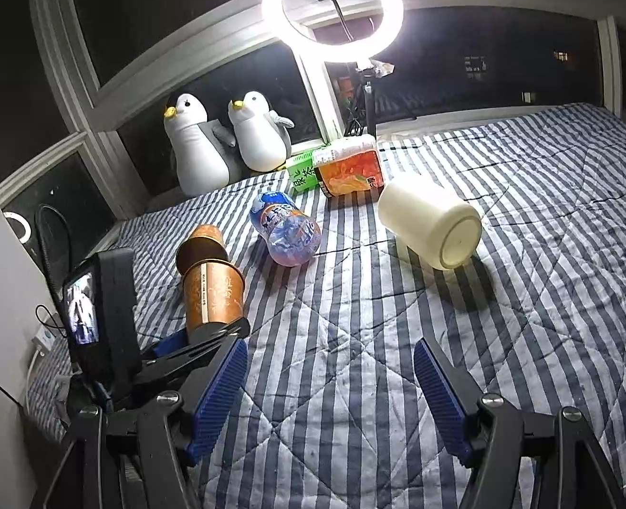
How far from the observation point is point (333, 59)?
52.1 cm

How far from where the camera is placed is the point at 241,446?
0.672 feet

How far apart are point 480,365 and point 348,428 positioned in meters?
0.114

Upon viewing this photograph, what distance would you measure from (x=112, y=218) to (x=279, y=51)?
78.2 centimetres

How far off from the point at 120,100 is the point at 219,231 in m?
0.649

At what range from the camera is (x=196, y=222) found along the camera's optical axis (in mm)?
613

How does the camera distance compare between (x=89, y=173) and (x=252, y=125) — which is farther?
(x=89, y=173)

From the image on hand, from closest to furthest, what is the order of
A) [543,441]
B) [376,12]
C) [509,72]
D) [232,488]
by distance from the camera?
[543,441]
[232,488]
[376,12]
[509,72]

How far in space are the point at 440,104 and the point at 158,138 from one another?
84.2 centimetres

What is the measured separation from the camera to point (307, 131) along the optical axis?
750 mm

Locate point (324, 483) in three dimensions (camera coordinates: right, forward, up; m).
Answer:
(0.006, 0.165, -0.164)

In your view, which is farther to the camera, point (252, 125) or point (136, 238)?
point (136, 238)

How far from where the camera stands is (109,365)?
12.9 centimetres

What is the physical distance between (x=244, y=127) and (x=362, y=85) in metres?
0.289

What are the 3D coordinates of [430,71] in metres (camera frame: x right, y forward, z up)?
(0.289, 0.598, 0.465)

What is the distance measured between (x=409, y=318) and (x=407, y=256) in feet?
0.280

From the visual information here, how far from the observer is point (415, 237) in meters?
0.273

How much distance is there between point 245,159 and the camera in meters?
0.707

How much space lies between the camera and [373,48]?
0.468m

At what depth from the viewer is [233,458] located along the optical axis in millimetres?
197

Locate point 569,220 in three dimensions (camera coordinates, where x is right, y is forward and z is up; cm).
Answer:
(31.4, 25.8, 4.5)

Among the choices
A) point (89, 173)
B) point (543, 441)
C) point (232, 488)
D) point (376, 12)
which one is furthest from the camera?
point (89, 173)

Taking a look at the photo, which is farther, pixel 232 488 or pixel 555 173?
pixel 555 173
